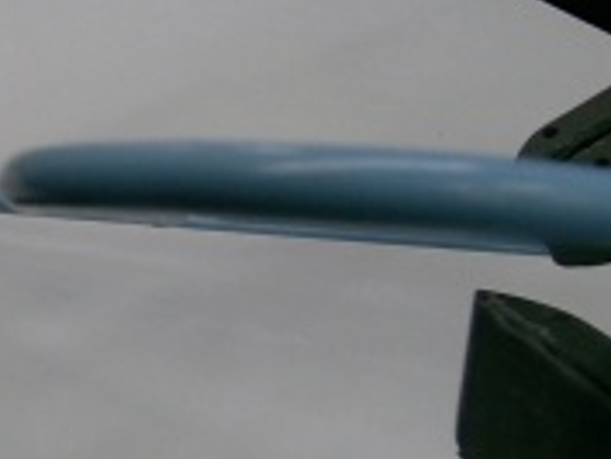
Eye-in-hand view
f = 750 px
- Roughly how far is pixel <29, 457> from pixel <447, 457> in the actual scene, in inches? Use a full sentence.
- The 3D distance between pixel <29, 457> and pixel <447, 457> comes to 5.0 in.
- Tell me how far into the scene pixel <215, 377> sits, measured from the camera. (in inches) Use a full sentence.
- In this image, the depth of pixel <215, 377> is roughly 9.3 in.
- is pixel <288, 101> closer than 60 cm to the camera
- Yes
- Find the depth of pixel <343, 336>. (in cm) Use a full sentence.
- The distance between the lens and pixel <343, 336> is 26.6 cm.
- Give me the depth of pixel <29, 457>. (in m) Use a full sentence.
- Looking through the camera, pixel <29, 457> is about 0.195 m away.
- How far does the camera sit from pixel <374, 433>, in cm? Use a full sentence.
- From where the picture was taken, pixel <374, 433> is about 23.8 cm away.
